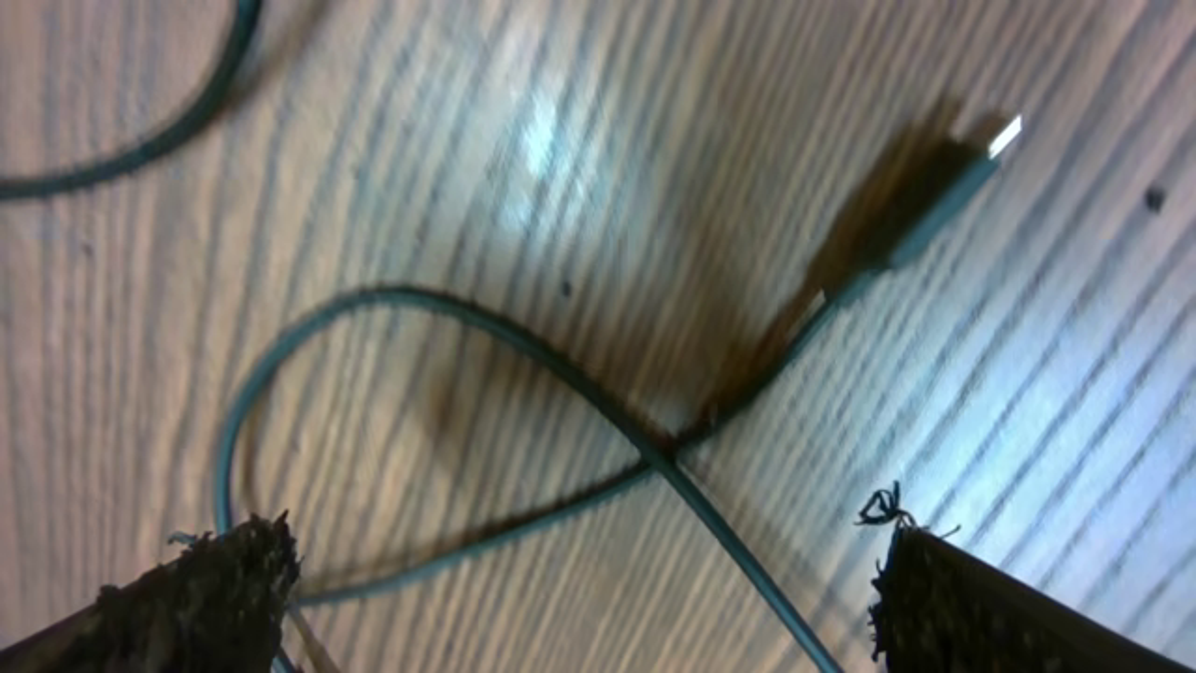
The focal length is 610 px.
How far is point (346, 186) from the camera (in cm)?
12.7
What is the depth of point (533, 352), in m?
0.13
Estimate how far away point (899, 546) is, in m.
0.09
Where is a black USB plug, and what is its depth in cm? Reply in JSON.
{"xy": [937, 193], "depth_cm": 11.0}
